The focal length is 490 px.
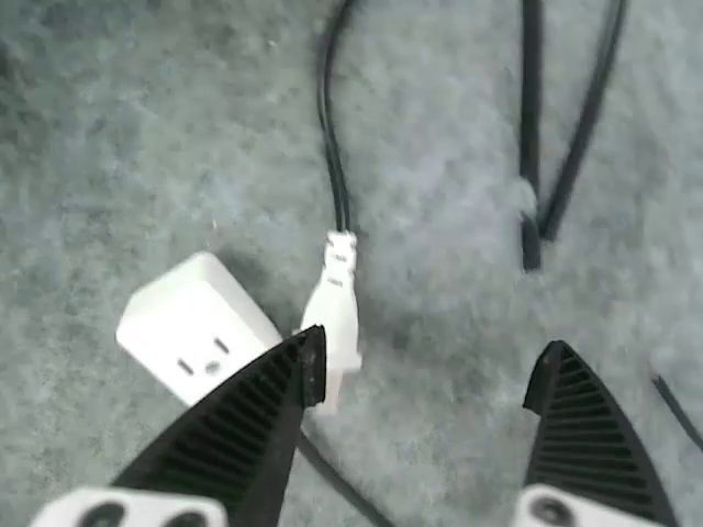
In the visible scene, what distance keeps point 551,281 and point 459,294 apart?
31 mm

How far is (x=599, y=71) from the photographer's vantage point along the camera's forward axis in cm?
14.4

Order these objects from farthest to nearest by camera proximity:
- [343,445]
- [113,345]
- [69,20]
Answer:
[343,445], [113,345], [69,20]

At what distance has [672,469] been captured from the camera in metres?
0.20

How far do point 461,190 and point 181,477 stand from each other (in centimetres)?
10.9

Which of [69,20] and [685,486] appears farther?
[685,486]

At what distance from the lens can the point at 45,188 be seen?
0.14 metres

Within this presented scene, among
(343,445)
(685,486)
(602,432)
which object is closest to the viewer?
(602,432)

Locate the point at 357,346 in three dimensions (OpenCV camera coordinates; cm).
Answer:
(-0.2, 2.8, 16.5)

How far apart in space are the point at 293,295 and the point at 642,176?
0.12 m

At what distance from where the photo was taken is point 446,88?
141 mm

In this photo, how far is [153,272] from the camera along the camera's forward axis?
0.491ft

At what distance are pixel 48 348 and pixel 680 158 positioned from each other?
20.6 cm

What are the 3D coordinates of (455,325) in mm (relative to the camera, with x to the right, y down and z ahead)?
(31, 21, 166)

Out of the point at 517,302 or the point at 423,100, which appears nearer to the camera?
the point at 423,100

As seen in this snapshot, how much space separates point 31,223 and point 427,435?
14.4 centimetres

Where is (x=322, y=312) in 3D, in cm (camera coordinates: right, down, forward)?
(-1.3, 1.5, 15.5)

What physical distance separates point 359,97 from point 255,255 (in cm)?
5.6

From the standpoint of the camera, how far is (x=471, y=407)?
0.18m

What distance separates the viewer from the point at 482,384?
175 mm

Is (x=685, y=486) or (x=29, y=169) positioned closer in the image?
(x=29, y=169)

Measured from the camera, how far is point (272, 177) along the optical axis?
14.4 cm

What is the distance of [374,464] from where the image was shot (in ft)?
0.60
